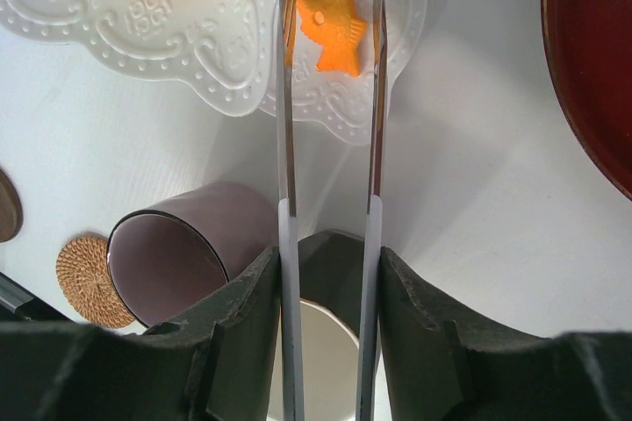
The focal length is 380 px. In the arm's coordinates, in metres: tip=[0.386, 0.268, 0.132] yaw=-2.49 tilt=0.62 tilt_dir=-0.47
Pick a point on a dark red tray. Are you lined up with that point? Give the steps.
Dark red tray: at (622, 44)
Where the gripper would land if lowered vertically: (383, 178)
Gap right in the picture ≈ 0.123 m
Gap up in the picture ≈ 0.082 m
Picture right, in the arm's axes = (cos(yaw), sin(yaw)) = (cos(-2.49), sin(-2.49)) = (-0.795, -0.606)
Picture up, in the arm's axes = (-sin(yaw), cos(yaw)) = (0.606, -0.795)
Move = gap right * picture right + gap up * picture up = 0.123 * (-0.795, -0.606) + 0.082 * (0.606, -0.795) = (-0.048, -0.140) m
Target = tip + move = (0.386, 0.268) + (-0.048, -0.140) = (0.338, 0.128) m
Length of the move = sqrt((-0.048)^2 + (-0.140)^2) = 0.148 m
Lined up (within 0.02 m)? 0.148 >= 0.02, so no
